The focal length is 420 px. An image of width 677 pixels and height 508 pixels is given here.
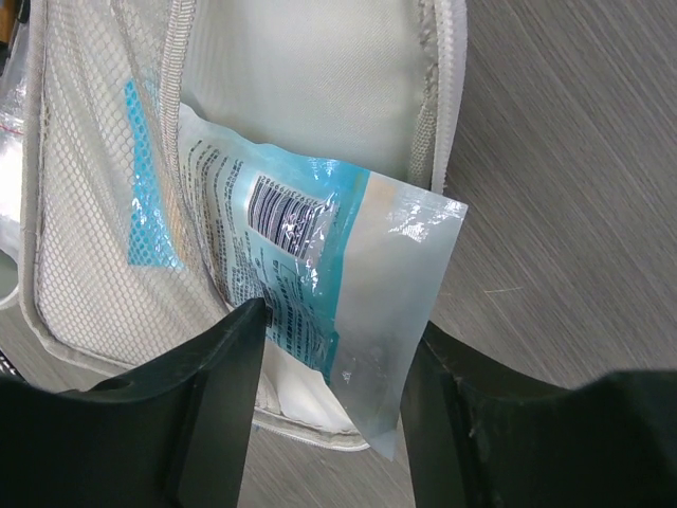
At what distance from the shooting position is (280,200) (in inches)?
5.19

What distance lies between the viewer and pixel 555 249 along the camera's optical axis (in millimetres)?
304

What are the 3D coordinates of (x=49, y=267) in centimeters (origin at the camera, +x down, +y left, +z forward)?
(0.5, 16.6, 24.1)

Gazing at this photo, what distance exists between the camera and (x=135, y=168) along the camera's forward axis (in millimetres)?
221

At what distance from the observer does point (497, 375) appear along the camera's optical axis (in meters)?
0.080

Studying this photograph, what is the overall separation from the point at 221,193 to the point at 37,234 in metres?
0.156

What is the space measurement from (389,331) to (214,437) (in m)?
0.051

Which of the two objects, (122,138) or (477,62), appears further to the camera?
(477,62)

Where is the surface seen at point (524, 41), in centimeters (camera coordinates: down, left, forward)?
(-14.9, -13.2, 28.3)

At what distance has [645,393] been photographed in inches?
1.36

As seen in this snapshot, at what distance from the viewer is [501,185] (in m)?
0.301

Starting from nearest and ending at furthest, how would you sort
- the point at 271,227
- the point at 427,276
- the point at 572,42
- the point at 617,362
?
the point at 427,276, the point at 271,227, the point at 572,42, the point at 617,362

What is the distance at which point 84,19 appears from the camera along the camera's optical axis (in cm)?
20.9

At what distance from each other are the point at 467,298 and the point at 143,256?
0.750 feet

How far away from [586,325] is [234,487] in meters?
0.298

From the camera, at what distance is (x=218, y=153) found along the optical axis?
15.5 cm

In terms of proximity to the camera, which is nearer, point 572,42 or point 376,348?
point 376,348
